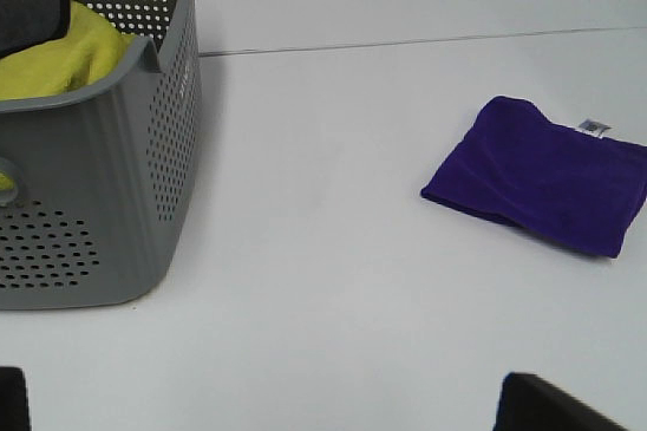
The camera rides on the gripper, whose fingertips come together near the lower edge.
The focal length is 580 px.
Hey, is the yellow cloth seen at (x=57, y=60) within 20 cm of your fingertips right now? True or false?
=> false
